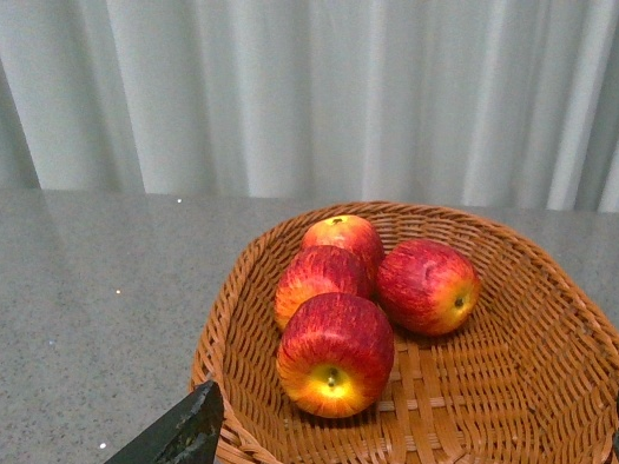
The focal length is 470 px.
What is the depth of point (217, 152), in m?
0.674
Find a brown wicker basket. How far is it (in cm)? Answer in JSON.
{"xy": [481, 452], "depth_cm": 26.1}
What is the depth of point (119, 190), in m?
0.706
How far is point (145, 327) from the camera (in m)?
0.377
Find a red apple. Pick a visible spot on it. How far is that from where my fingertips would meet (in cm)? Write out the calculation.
Where the fingertips would meet: at (410, 388), depth ≈ 10.2 cm
Red apple: at (318, 270), depth ≈ 30.9 cm
Ahead = object depth - fingertip depth = 30.9 - 10.2 = 20.7 cm
Right of the fingertips ≈ -4.2 cm
Down from the fingertips ≈ -3.4 cm
Total distance = √(ahead² + right² + down²) = √(20.7² + (-4.2)² + (-3.4)²) = 21.4 cm
